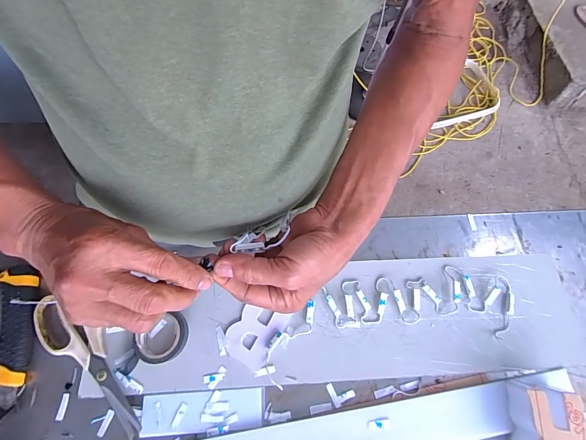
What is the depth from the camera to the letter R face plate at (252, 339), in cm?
40.0
